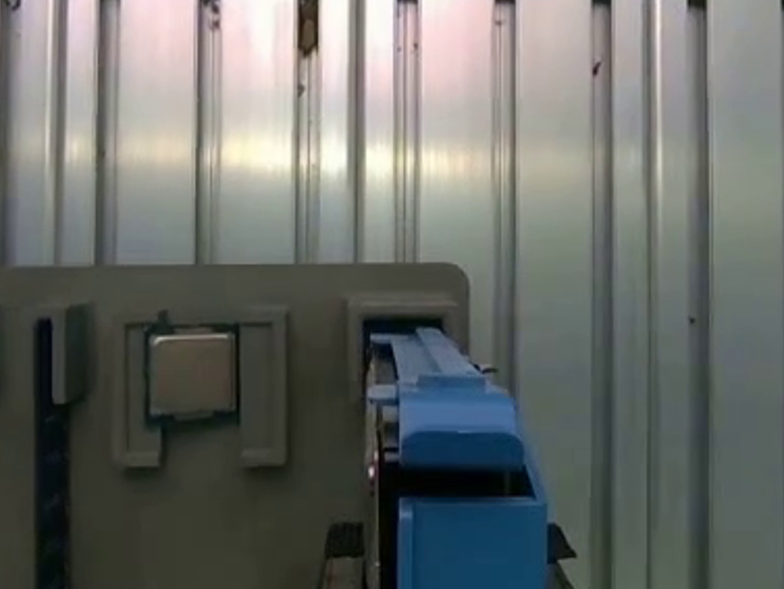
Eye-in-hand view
From the camera's view, relative to the processor chip, the disk is on the right.
In terms of distance from the viewer, the processor chip is, compared with the disk, farther.
